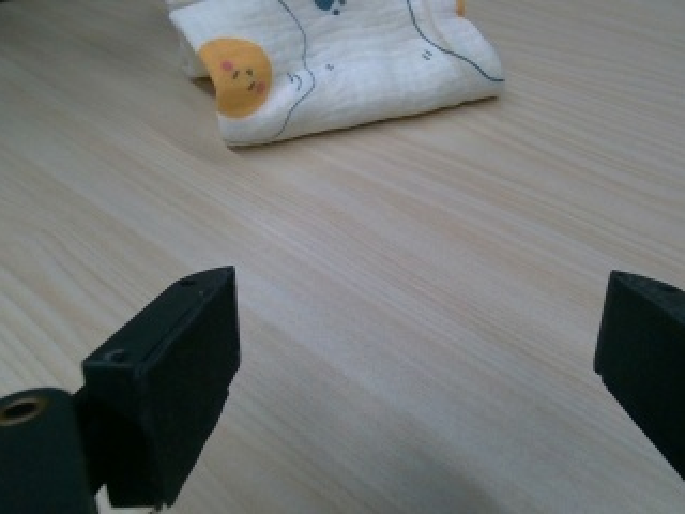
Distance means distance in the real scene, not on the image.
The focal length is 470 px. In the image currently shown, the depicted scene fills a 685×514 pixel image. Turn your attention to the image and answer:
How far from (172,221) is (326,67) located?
10.1cm

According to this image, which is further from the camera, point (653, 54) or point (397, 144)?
point (653, 54)

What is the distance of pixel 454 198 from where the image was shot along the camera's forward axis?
19.8cm

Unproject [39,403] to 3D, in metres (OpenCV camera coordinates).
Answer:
(-0.041, 0.020, 0.065)

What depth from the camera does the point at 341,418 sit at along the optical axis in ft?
0.458

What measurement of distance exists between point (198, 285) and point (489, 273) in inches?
4.58

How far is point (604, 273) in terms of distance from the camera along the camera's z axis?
17.1cm

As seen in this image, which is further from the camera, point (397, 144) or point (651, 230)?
point (397, 144)

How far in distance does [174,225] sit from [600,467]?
17.0cm

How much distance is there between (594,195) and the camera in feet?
0.648

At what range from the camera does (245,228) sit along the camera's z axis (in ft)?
0.620

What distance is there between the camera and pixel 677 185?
20.1cm

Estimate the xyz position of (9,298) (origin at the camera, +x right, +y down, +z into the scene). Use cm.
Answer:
(-11.6, 1.5, 16.9)

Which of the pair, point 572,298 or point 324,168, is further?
point 324,168

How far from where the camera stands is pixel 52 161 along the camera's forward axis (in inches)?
8.47

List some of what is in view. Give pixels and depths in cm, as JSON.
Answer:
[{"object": "cloth", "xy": [337, 58], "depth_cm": 22.1}]

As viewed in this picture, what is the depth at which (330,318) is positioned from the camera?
0.162 m

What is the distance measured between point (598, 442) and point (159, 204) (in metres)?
0.182
